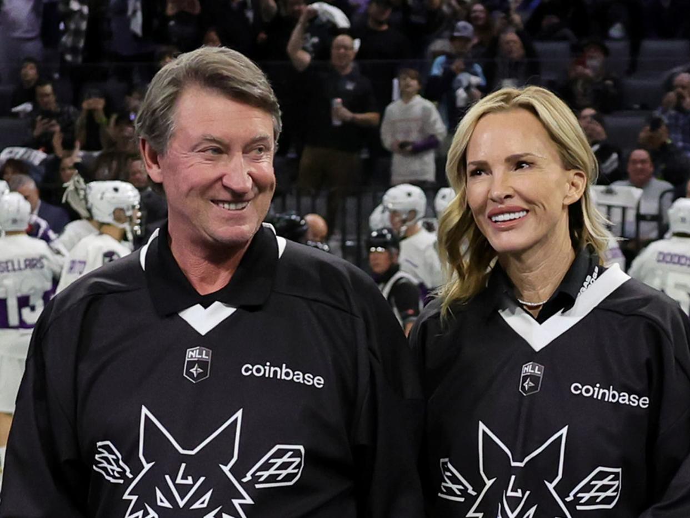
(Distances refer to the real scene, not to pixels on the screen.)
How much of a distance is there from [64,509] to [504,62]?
965 cm

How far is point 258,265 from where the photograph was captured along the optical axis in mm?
2484

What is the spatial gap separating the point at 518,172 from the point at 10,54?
11146mm

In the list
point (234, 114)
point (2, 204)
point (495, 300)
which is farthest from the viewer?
point (2, 204)

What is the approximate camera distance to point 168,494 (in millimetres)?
2363

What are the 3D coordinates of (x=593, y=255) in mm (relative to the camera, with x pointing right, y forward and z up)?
(537, 2824, 8)

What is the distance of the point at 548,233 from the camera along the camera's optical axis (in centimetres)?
274

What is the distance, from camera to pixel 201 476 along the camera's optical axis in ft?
7.73

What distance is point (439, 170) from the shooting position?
11539 millimetres

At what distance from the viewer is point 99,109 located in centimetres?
1237

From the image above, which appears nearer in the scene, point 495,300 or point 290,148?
point 495,300

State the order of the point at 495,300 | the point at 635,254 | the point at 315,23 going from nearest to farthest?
the point at 495,300
the point at 635,254
the point at 315,23

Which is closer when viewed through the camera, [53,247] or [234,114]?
[234,114]

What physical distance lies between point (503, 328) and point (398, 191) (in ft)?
24.2

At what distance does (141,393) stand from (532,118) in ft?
3.28

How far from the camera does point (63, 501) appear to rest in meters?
2.45

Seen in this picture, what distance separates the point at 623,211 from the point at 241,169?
836 cm

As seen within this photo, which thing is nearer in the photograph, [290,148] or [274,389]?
[274,389]

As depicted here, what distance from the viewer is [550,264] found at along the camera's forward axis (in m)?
2.78

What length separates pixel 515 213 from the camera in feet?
8.85

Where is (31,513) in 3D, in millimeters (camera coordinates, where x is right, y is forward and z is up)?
(-585, 2438, -475)

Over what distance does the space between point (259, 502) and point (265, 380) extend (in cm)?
22

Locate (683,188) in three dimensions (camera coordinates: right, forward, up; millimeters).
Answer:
(2733, 10562, 573)
